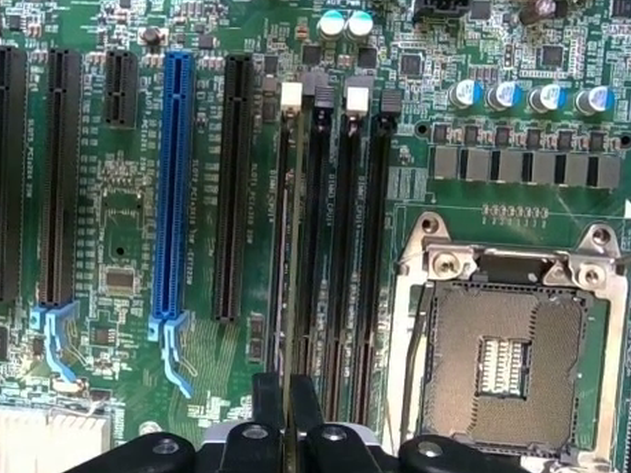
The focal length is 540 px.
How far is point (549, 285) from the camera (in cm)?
18.2
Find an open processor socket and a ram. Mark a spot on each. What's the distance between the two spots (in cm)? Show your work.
Open processor socket: pixel (509, 359), depth ≈ 18.5 cm
Ram: pixel (285, 264), depth ≈ 19.0 cm
Difference in the image plane ≈ 8.3 cm
Depth difference = 19.0 - 18.5 = 0.5 cm
Straight-line distance = √(difference in the image plane² + depth difference²) = √(8.3² + 0.5²) = 8.3 cm
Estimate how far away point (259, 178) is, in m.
0.19
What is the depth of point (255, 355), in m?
0.19
